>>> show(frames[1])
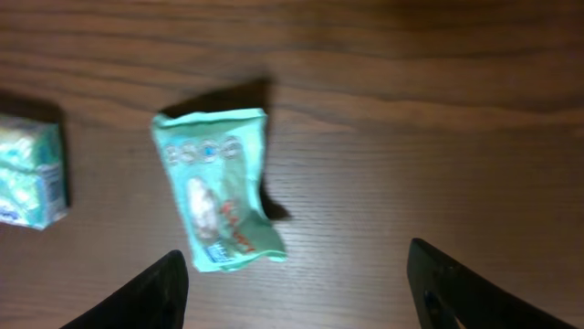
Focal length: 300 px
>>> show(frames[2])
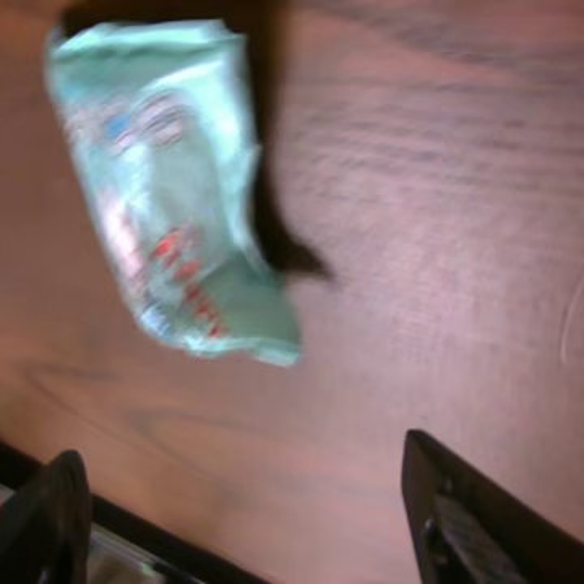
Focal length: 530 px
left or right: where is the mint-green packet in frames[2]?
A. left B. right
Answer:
A. left
